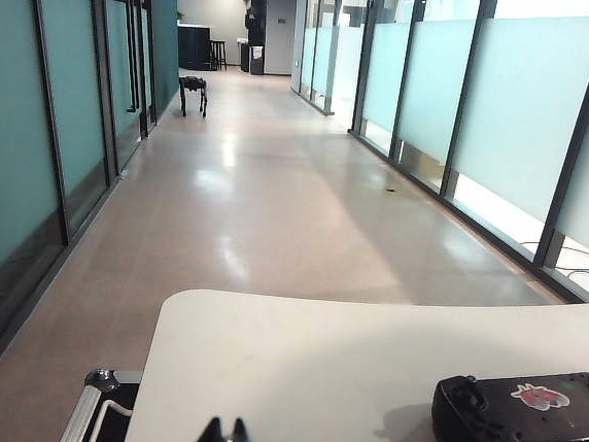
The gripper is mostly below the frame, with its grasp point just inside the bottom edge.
Q: Does the remote control at (514, 425) lie on the left-hand or right-hand side of the gripper?
A: Right.
Q: The remote control at (514, 425) is how far from the camera?
A: Estimated at 38.3 cm.
